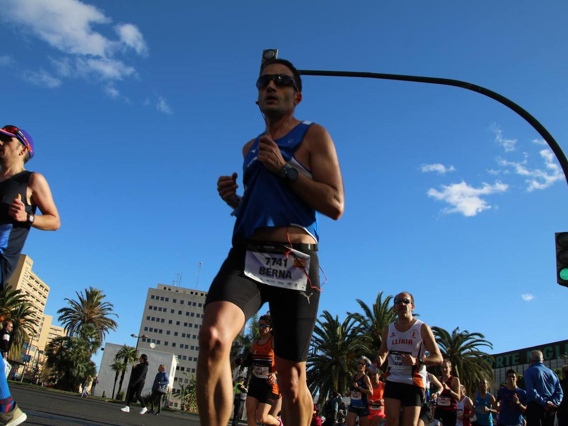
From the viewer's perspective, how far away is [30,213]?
3743 mm

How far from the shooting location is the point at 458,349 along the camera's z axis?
36.8 m

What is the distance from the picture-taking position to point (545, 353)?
65.6 metres

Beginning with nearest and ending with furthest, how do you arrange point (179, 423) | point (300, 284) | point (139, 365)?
1. point (300, 284)
2. point (179, 423)
3. point (139, 365)

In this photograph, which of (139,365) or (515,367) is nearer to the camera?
(139,365)

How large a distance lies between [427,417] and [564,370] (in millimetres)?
4108

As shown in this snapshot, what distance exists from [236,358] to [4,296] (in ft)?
156

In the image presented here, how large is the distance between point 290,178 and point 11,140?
275 centimetres

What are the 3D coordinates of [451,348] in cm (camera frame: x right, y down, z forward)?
(1266, 1020, 3688)

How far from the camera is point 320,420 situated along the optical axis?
1619cm

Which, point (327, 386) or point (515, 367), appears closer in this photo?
point (327, 386)

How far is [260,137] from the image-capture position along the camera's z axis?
2769 mm

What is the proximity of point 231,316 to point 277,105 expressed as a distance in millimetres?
1384

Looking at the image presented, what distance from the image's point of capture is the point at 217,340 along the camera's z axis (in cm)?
218

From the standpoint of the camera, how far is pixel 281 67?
10.2 ft

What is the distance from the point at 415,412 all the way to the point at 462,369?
34.0 metres

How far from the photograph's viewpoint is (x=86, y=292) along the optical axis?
65.7 meters

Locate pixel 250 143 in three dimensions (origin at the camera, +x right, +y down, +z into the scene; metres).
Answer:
(-0.23, -0.48, 3.33)

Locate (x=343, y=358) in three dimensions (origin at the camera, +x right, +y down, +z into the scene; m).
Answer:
(4.76, 11.68, 38.95)

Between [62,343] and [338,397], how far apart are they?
54670mm

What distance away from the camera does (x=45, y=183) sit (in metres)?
4.01

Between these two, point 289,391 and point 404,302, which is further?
point 404,302

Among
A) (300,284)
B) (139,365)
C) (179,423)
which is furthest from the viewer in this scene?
(139,365)
